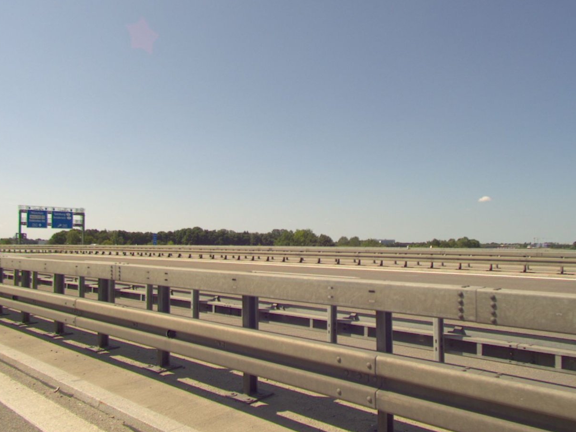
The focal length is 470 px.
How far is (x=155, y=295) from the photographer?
8114 mm

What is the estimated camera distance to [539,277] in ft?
58.4

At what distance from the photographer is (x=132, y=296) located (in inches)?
357

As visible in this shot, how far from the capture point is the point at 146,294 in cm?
829

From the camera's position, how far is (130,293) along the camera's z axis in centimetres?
872

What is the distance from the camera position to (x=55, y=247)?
55.6 meters

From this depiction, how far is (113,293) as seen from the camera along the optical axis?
29.7 feet

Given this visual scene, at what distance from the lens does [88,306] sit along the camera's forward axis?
12.2 m
